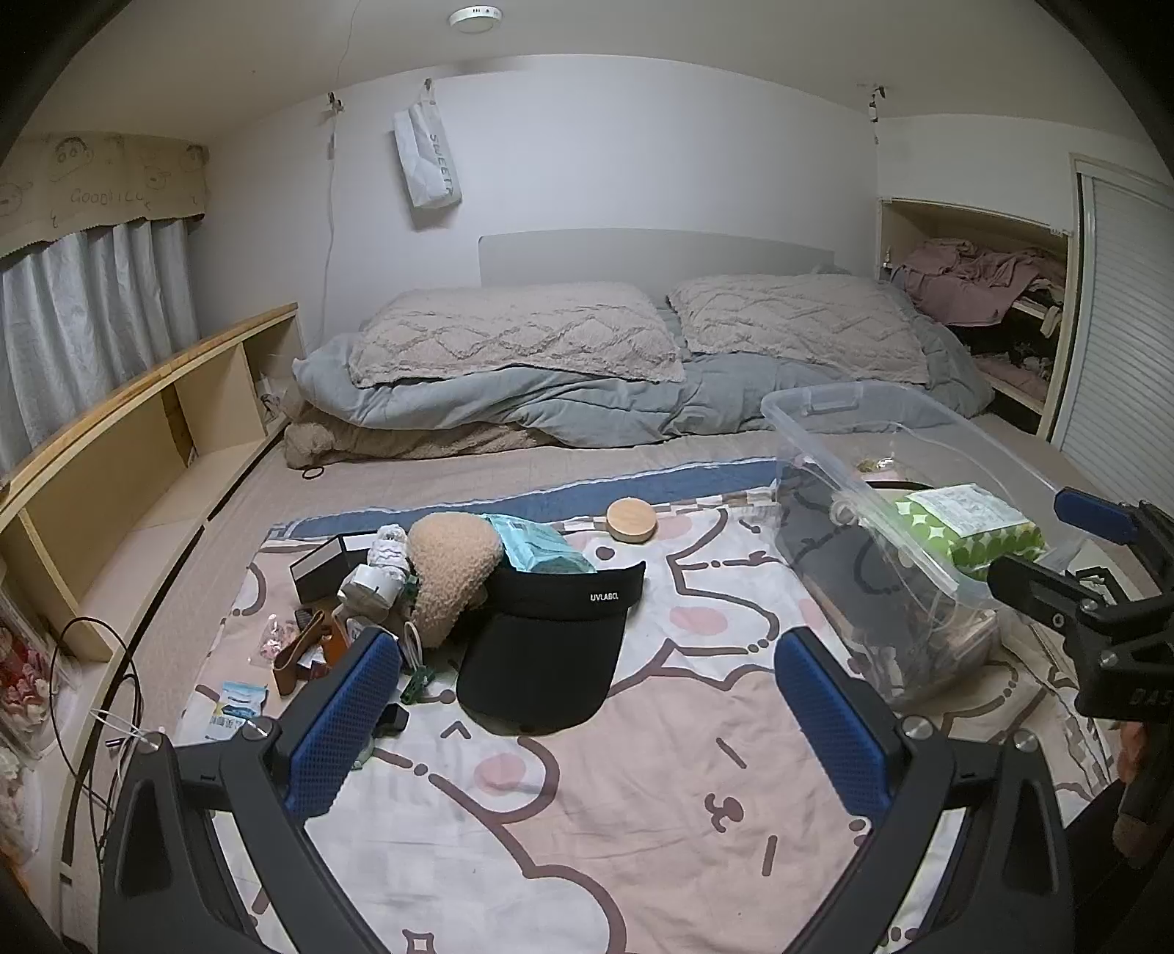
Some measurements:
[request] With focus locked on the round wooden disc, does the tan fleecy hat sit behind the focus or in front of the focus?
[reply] In front of the focus.
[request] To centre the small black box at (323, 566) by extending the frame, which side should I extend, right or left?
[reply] Left.
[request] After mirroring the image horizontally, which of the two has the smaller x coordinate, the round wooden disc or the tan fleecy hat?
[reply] The round wooden disc.
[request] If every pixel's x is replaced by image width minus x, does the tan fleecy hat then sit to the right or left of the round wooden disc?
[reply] Right.
